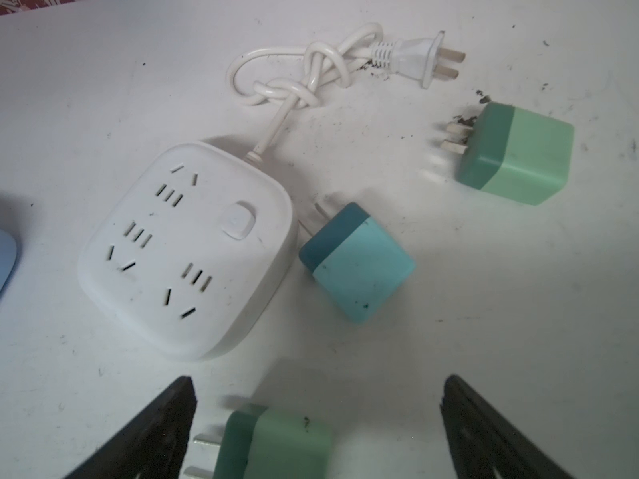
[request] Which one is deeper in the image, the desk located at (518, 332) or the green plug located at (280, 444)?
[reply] The desk
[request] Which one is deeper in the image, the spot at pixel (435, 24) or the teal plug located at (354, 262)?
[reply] The spot at pixel (435, 24)
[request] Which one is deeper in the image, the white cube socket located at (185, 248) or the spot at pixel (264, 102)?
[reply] The spot at pixel (264, 102)
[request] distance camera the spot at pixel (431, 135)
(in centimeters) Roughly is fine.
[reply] Roughly 18 cm
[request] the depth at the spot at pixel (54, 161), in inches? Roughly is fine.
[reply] Roughly 8 in
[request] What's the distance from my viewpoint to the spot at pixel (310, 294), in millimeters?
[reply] Roughly 152 mm
